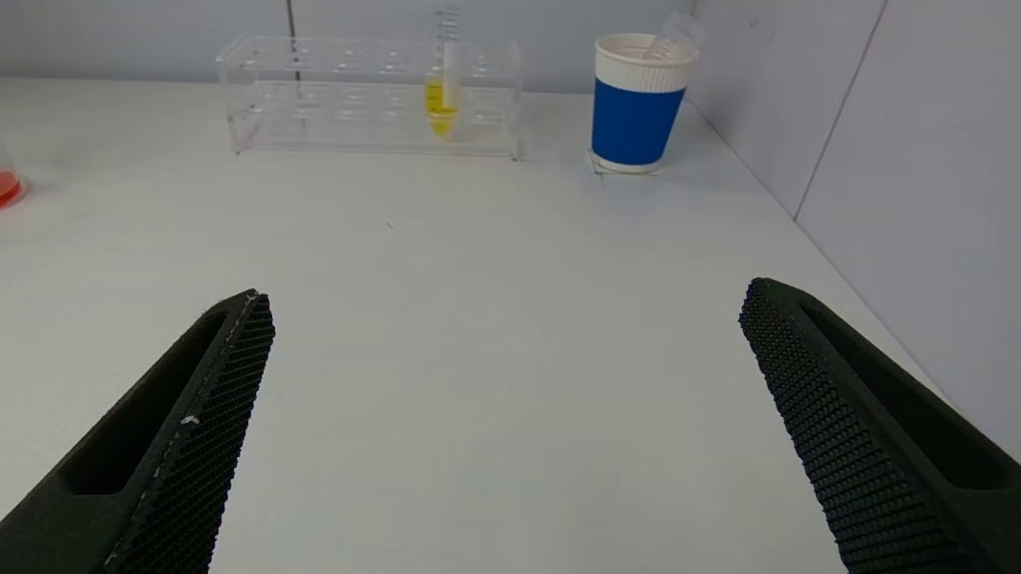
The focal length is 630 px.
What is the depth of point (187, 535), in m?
0.085
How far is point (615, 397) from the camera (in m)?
0.305
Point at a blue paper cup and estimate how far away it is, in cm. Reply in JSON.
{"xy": [643, 71], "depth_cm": 44.6}
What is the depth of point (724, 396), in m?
0.308
